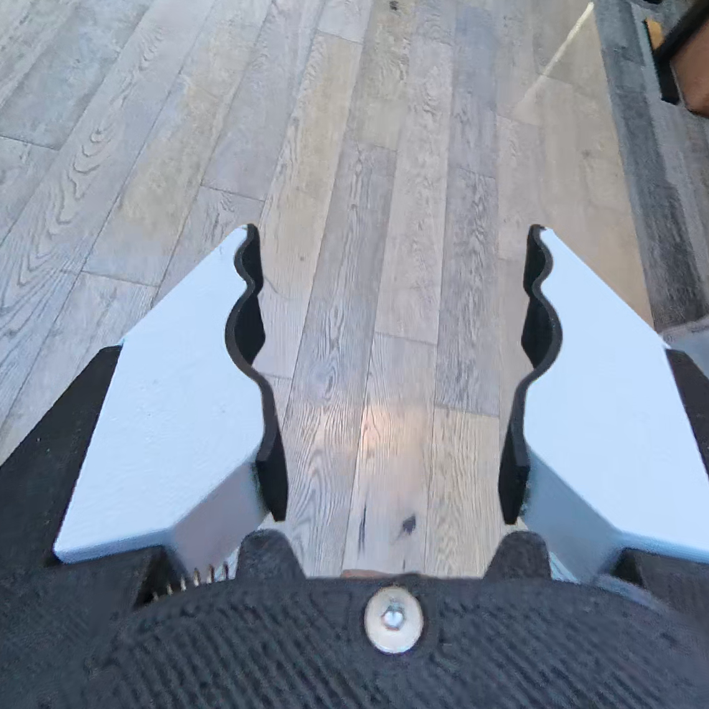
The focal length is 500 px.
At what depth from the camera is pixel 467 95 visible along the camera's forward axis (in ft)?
5.270

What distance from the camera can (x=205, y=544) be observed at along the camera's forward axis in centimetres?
7.3

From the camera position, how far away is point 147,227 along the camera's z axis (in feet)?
3.931

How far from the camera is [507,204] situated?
4.826 ft

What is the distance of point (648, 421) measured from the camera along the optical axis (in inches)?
2.94

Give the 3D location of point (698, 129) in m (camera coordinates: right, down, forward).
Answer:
(1.449, -0.947, 1.856)

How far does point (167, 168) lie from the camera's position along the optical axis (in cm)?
125.9

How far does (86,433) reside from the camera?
7.9cm

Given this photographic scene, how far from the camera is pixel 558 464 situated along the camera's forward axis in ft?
0.232

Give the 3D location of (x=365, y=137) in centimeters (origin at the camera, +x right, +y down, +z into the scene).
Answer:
(3.8, -67.3, 143.7)

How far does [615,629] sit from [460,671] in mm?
16

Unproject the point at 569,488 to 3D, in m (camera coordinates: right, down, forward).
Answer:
(0.029, 0.017, 0.068)

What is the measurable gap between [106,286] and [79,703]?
1.212m

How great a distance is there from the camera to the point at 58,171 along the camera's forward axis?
119.7 cm
